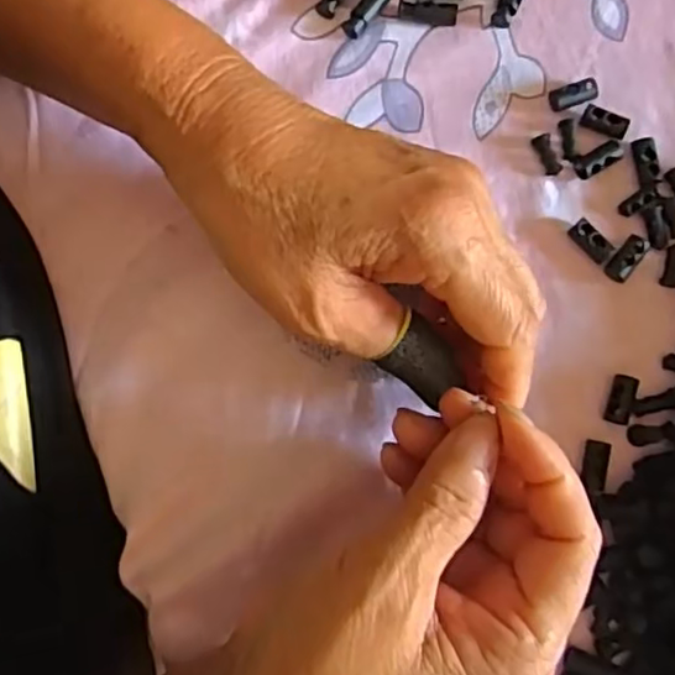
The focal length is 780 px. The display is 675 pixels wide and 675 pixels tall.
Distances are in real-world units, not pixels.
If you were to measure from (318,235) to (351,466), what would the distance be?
101 millimetres

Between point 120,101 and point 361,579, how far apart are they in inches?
6.19

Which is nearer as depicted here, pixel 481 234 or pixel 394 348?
pixel 481 234

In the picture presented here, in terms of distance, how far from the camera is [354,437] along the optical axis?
0.958 ft

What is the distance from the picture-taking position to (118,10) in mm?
234

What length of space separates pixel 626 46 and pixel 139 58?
0.201m

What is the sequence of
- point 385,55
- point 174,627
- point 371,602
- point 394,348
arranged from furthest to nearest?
1. point 385,55
2. point 174,627
3. point 394,348
4. point 371,602

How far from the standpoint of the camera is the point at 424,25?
319 millimetres

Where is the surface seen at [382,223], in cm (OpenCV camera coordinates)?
(1.3, -3.3, 22.0)

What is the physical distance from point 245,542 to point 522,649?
110mm

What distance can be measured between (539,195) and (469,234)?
0.100 meters

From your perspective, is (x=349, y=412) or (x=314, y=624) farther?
(x=349, y=412)

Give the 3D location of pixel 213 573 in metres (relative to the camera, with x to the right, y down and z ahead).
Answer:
(-0.045, 0.085, 0.286)

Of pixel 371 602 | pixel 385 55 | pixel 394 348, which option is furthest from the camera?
pixel 385 55

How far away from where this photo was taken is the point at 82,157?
31.4 cm

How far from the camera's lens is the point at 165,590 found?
28.5cm

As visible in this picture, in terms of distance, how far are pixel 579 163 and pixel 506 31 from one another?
0.064 meters

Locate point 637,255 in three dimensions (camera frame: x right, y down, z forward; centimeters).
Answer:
(11.6, -3.2, 29.6)

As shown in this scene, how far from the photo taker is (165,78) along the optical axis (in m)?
0.231

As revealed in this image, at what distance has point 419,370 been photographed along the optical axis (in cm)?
25.4

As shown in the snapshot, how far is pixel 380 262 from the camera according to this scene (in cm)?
22.9

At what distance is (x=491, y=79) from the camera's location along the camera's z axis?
1.035ft
